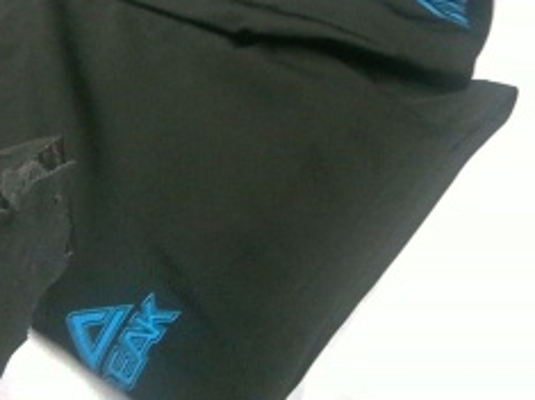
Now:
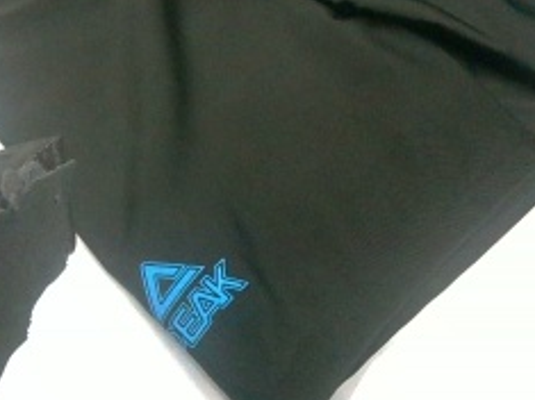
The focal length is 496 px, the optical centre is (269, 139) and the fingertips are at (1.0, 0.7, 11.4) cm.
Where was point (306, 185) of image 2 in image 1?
[227, 207]
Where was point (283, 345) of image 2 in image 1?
[224, 367]
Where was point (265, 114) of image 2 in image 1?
[179, 147]
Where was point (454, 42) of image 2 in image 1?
[349, 53]
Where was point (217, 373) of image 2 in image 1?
out of view
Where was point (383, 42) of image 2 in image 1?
[284, 62]
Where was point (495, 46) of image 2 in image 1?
[387, 52]
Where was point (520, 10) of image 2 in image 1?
[405, 17]
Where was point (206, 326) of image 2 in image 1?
[141, 364]
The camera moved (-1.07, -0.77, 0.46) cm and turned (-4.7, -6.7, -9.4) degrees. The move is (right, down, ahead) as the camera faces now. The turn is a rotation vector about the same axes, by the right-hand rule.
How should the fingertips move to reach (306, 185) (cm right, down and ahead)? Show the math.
Same point in image 1: (227, 207)
Lens distortion: small
Without the rotation = (227, 207) rotated by (4.7, 6.7, 9.4) degrees = (278, 163)
Parallax in x = 278 - 306 = -28 px
Pixels from centre = 278 - 269 = 9 px
Depth = (focal length * move right - pixels from centre * move ahead) / parallax = (496 * (-1.07) - 9 * 0.46) / (-28) = (-530.72 - 4.14) / (-28) = -534.86 / (-28) = 19.1 cm
Right of the camera = (x - centre x) * depth / focal length = (306 - 269) * 19.1 / 496 = 1.4 cm
Down from the camera = (y - centre y) * depth / focal length = (185 - 139) * 19.1 / 496 = 1.8 cm
From the fingertips = (right, down, depth) - fingertips = (1.4, 1.8, 19.1) - (1.0, 0.7, 11.4) = (0.4, 1.1, 7.7) cm
Between the fingers? no
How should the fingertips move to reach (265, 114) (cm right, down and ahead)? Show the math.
Same point in image 1: (179, 147)
Lens distortion: small
Without the rotation = (179, 147) rotated by (4.7, 6.7, 9.4) degrees = (241, 97)
Parallax in x = 241 - 265 = -24 px
Pixels from centre = 241 - 269 = -28 px
Depth = (focal length * move right - pixels from centre * move ahead) / parallax = (496 * (-1.07) - (-28) * 0.46) / (-24) = (-530.72 - (-12.88)) / (-24) = -517.84 / (-24) = 21.6 cm
Right of the camera = (x - centre x) * depth / focal length = (265 - 269) * 21.6 / 496 = -0.2 cm
Down from the camera = (y - centre y) * depth / focal length = (114 - 139) * 21.6 / 496 = -1.1 cm
From the fingertips = (right, down, depth) - fingertips = (-0.2, -1.1, 21.6) - (1.0, 0.7, 11.4) = (-1.2, -1.8, 10.2) cm
Between the fingers? no
